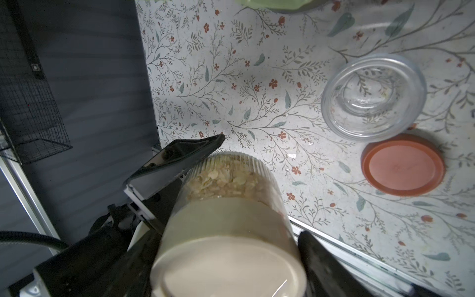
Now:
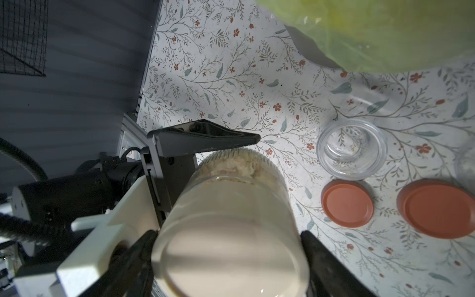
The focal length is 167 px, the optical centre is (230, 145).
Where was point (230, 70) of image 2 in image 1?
[215, 67]
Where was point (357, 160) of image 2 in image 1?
[395, 106]
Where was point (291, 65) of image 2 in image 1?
[270, 30]
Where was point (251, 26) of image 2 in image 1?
[216, 12]
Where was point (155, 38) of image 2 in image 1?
[148, 71]
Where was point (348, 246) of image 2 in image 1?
[423, 218]
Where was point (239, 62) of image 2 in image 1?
[220, 55]
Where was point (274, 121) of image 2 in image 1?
[275, 100]
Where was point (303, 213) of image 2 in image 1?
[347, 192]
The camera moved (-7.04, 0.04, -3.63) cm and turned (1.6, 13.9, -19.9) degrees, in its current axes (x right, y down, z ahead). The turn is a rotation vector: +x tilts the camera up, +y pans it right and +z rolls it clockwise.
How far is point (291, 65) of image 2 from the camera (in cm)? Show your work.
Same point in image 1: (270, 30)
Lens distortion: small, but non-square pixels can throw off triangulation
Depth by eye ≈ 35.2 cm
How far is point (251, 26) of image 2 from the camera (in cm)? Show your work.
Same point in image 1: (216, 12)
Lens distortion: small, but non-square pixels can throw off triangulation
Depth by eye ≈ 38.6 cm
